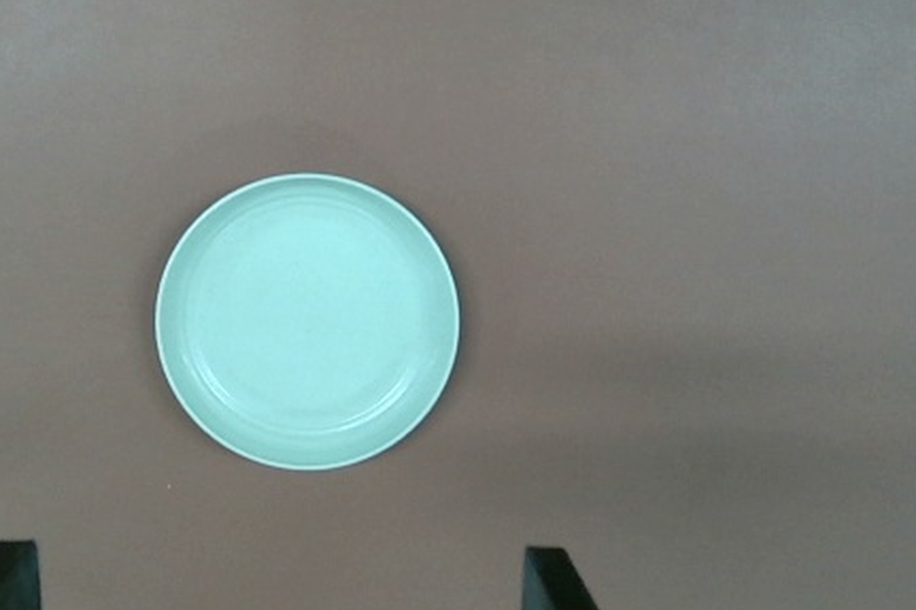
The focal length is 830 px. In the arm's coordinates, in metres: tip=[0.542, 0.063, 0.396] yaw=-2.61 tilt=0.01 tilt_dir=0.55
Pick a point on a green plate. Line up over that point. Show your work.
Green plate: at (307, 319)
Going straight down, the gripper lands at: (330, 285)
Offset right in the picture ≈ -0.016 m
Offset up in the picture ≈ -0.024 m
Picture right, in the arm's axes = (cos(yaw), sin(yaw)) = (cos(-2.61), sin(-2.61)) = (-0.862, -0.507)
Picture up, in the arm's axes = (-sin(yaw), cos(yaw)) = (0.507, -0.862)
Move = offset right · picture right + offset up · picture up = -0.016 · (-0.862, -0.507) + (-0.024) · (0.507, -0.862) = (0.002, 0.029) m
Target = tip + move = (0.542, 0.063) + (0.002, 0.029) = (0.544, 0.092) m
Length of the move = √(0.002² + 0.029²) = 0.029 m
Lined up before moving (within 0.02 m)? 0.029 ≥ 0.02, so no
